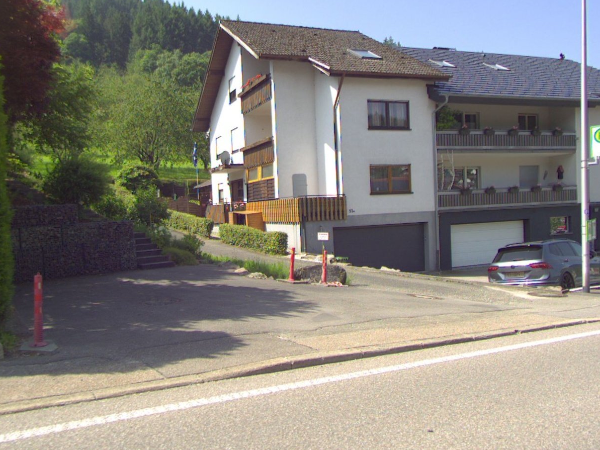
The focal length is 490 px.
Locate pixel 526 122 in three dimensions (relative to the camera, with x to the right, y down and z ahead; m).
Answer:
(12.66, -5.60, 29.66)

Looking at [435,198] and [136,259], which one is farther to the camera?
[435,198]

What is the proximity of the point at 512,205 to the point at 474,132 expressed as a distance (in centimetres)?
422

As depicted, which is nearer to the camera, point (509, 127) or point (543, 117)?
point (509, 127)

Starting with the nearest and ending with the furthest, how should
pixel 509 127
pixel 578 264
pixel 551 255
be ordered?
pixel 578 264
pixel 551 255
pixel 509 127

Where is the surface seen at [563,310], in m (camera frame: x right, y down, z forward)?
(4.43, 1.39, 9.01)

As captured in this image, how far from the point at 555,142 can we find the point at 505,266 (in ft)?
51.8

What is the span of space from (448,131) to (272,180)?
860 cm

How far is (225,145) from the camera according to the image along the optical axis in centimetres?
2839

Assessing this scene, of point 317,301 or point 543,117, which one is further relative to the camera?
point 543,117

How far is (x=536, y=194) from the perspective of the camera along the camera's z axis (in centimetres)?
2675

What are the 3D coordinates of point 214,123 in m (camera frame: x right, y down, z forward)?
(-5.37, -6.09, 30.04)

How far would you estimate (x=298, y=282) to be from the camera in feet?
35.7

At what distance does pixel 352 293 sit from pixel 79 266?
695cm

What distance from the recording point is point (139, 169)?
37021 mm

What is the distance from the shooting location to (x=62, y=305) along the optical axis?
749 cm

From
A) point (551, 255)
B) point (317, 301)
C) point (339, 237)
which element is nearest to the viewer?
point (317, 301)

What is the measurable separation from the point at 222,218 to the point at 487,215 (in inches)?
520

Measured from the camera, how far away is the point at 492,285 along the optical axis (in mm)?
12656

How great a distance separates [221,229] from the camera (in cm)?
2254

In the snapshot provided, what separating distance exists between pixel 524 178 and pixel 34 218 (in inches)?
1008

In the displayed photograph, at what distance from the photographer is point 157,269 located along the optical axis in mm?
12195

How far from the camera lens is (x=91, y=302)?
7813mm
